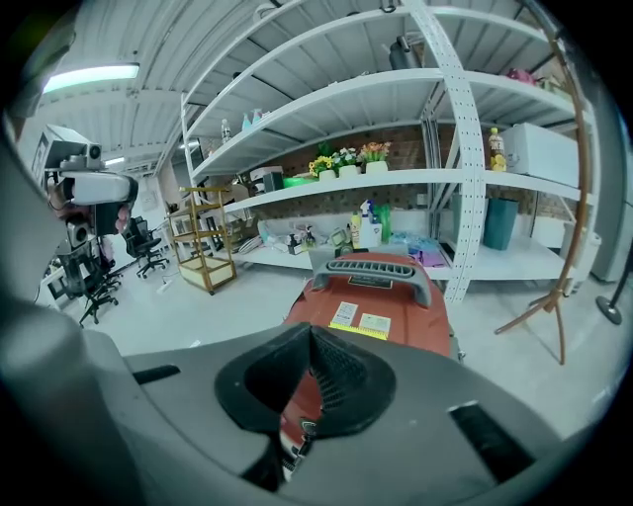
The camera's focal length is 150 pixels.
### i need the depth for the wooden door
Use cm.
no wooden door in view

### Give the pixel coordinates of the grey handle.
(376,268)

